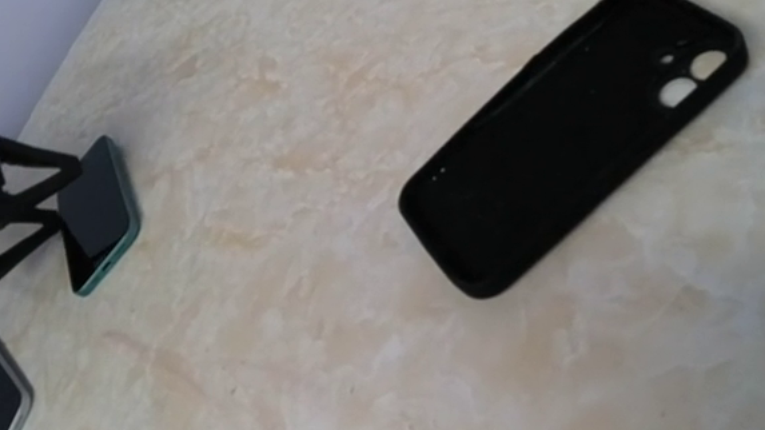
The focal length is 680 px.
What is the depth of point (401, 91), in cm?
35.3
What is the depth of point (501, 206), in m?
0.278
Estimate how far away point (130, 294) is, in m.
0.418
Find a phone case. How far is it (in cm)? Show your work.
Location: (577, 122)
Edge pixels: (431, 255), (699, 8)
Apparent span = sqrt((699 - 431)^2 + (255 - 8)^2) = 364 px
True span ≈ 15.2 cm
Distance = focal length * true span / apparent span = 680 * 15.2 / 364 = 28.4 cm
